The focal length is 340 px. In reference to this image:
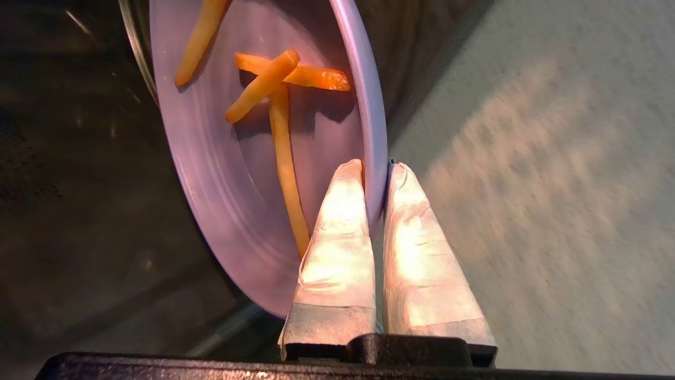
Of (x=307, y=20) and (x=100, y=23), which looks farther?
(x=100, y=23)

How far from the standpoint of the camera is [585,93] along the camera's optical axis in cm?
17.0

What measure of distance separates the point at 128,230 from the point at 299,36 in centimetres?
21.7

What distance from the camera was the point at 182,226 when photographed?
11.47 inches

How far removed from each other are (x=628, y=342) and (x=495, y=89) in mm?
165

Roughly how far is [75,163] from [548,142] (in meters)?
0.344

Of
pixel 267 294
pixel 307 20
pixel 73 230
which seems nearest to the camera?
pixel 307 20

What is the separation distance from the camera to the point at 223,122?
0.216 metres

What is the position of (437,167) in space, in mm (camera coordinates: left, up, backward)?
(-67, 16, -231)

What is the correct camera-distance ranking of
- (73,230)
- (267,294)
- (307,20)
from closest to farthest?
1. (307,20)
2. (267,294)
3. (73,230)

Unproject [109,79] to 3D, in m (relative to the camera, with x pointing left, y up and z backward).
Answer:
(0.212, 0.103, -0.313)

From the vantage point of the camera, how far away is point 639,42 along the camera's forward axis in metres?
0.152

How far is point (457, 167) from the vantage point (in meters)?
0.222

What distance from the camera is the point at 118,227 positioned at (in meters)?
0.271

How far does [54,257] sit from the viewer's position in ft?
0.791

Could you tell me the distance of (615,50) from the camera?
158mm

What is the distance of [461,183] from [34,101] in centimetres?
34.4

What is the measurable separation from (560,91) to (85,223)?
332 millimetres

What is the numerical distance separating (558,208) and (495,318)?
0.309 ft

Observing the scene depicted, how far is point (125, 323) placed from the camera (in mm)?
237

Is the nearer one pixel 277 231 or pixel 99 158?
pixel 277 231

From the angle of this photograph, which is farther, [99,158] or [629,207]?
[99,158]

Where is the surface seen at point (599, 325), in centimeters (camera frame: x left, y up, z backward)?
(-15.5, -8.0, -20.1)
